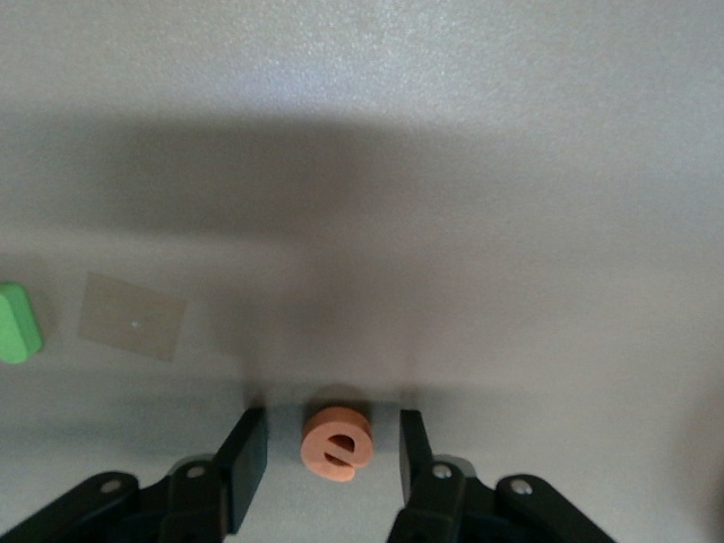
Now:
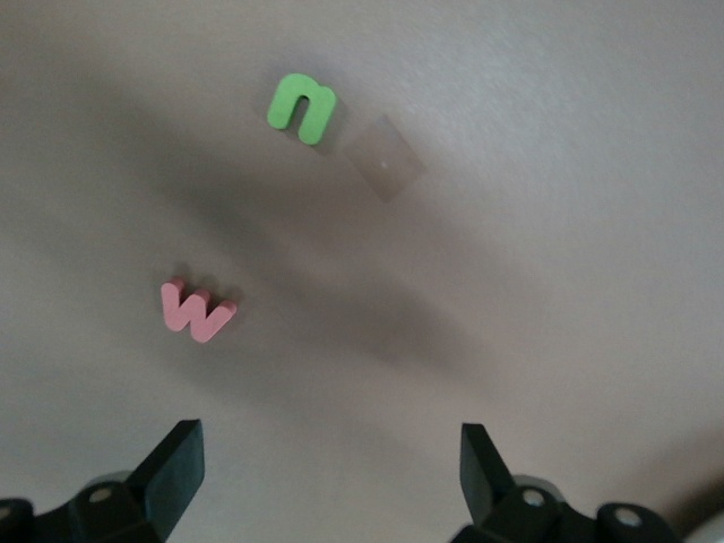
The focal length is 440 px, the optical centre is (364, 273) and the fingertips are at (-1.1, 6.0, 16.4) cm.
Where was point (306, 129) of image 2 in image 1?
[3, 349]
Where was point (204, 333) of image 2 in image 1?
out of view
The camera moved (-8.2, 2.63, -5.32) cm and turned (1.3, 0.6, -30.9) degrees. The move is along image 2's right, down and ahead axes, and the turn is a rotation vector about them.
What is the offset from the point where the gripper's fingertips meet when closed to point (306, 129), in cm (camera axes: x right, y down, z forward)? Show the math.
Same point in image 1: (3, 349)
Lens distortion: small
With the camera's turn undone = (3, 349) rotated by (-1.3, -0.6, 30.9) degrees = (5, 160)
Shift in x = 5 - 306 = -301 px
Pixels from centre = 5 - 364 = -359 px
Depth = (focal length * move right - pixels from centre * move ahead) / shift = (440 * (-8.2) - (-359) * (-5.32)) / (-301) = (-3608 - 1909.88) / (-301) = -5517.88 / (-301) = 18.3 cm
Right of the camera = (x - centre x) * depth / focal length = (306 - 364) * 18.3 / 440 = -2.4 cm
Down from the camera = (y - centre y) * depth / focal length = (129 - 273) * 18.3 / 440 = -6.0 cm
From the fingertips = (right, down, depth) - fingertips = (-2.4, -6.0, 18.3) - (-1.1, 6.0, 16.4) = (-1.3, -12.0, 1.9) cm
If I closed now, would that point be between the fingertips? no
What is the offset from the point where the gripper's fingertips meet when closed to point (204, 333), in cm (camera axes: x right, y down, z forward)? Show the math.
Same point in image 1: out of view, so can't triangulate
Depth by eye: about 21.7 cm
Right of the camera = (x - centre x) * depth / focal length = (204 - 364) * 21.7 / 440 = -7.9 cm
Down from the camera = (y - centre y) * depth / focal length = (333 - 273) * 21.7 / 440 = 3.0 cm
From the fingertips = (right, down, depth) - fingertips = (-7.9, 3.0, 21.7) - (-1.1, 6.0, 16.4) = (-6.8, -3.0, 5.3) cm
If I closed now, would that point be between the fingertips? no
